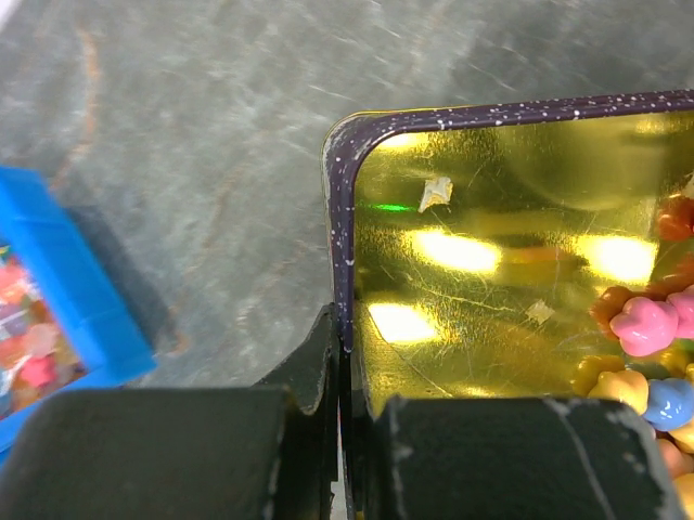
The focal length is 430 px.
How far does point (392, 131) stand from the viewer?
9.9 centimetres

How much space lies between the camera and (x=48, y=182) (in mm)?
303

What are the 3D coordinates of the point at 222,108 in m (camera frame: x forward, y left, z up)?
(0.261, 0.081, 0.094)

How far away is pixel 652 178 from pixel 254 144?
202 mm

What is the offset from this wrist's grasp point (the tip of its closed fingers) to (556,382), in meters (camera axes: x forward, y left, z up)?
(0.022, -0.084, -0.031)

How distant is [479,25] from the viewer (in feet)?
0.71

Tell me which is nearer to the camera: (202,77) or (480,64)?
(480,64)

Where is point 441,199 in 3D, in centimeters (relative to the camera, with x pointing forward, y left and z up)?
(14.1, -2.9, 2.0)

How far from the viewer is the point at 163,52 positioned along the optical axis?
27.0 cm

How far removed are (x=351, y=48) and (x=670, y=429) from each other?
238 millimetres

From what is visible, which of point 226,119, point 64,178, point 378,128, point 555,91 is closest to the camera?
point 378,128

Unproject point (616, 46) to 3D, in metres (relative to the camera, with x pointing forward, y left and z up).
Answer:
(0.202, -0.126, 0.104)

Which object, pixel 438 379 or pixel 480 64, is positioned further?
pixel 480 64

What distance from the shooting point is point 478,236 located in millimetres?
147

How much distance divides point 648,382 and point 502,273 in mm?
86

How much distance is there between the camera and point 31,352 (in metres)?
0.28

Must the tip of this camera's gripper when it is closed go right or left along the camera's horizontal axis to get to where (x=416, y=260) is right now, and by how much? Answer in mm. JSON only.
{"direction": "right", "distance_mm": 24}

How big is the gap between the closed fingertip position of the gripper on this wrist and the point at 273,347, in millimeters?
128

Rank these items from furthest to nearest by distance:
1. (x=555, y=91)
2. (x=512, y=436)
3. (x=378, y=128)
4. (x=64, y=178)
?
(x=64, y=178) > (x=555, y=91) > (x=378, y=128) > (x=512, y=436)

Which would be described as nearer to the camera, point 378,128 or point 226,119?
point 378,128

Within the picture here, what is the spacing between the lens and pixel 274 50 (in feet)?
0.82

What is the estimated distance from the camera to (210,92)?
0.862 feet

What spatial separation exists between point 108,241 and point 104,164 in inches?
2.08

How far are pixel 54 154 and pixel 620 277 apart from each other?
13.93 inches

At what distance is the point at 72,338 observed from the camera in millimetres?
234

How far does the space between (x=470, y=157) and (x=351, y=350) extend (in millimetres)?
75

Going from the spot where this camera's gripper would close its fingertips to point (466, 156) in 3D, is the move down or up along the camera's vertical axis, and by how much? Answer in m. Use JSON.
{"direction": "up", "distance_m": 0.052}
